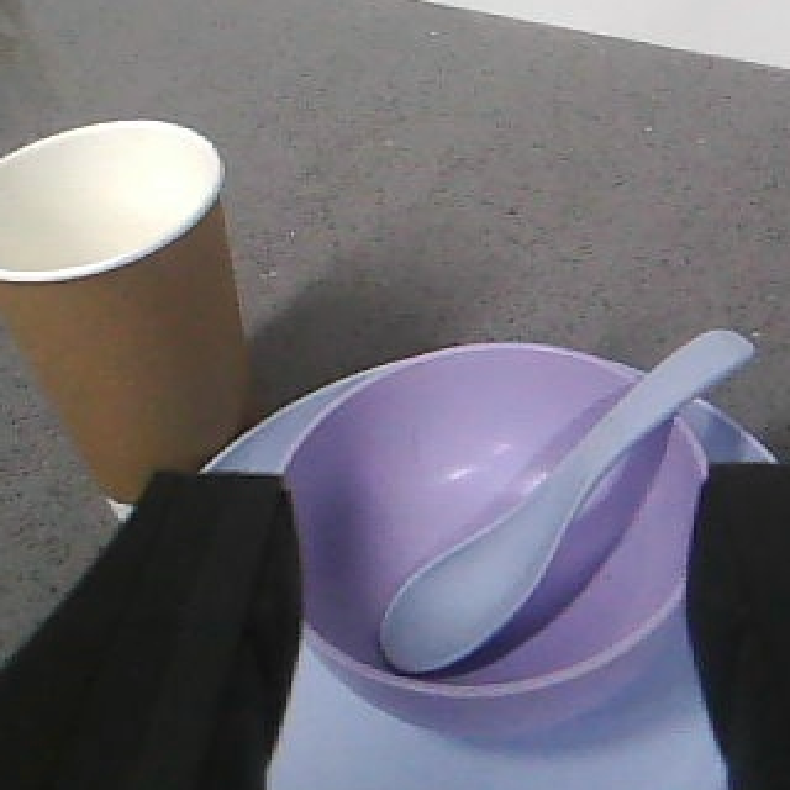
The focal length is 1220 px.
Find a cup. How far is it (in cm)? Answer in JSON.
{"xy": [109, 302], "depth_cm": 37.5}
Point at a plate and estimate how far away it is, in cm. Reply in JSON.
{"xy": [519, 783], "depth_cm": 35.1}
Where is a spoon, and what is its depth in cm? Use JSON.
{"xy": [556, 490], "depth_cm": 38.5}
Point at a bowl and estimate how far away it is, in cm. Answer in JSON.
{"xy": [433, 460], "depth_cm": 42.4}
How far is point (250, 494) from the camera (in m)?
0.108
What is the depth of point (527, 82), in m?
0.693
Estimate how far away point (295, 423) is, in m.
0.448
